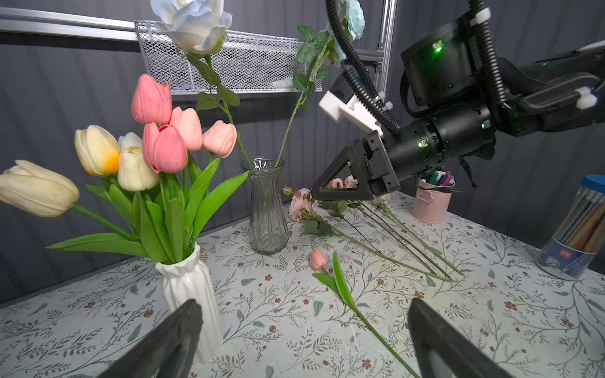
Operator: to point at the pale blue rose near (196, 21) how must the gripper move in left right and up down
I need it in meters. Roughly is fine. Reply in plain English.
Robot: I'd say 0.11 m to the left and 0.13 m up.
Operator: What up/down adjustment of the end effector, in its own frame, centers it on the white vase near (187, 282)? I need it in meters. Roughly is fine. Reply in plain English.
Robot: The up/down move of the end effector in its own frame that lines it up with the white vase near (187, 282) is 0.13 m down.
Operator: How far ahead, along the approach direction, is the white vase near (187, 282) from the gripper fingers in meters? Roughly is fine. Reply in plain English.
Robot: 0.13 m forward.
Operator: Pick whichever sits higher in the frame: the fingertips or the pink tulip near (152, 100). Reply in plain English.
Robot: The pink tulip near (152, 100) is higher in the frame.
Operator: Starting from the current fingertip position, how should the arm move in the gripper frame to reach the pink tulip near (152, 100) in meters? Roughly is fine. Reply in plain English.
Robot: Should be 0.15 m to the left, 0.07 m up and 0.16 m forward.
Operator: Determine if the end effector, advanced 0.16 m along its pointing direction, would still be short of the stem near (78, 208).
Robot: No.
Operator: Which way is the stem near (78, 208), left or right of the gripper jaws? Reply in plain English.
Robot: Easy: left.
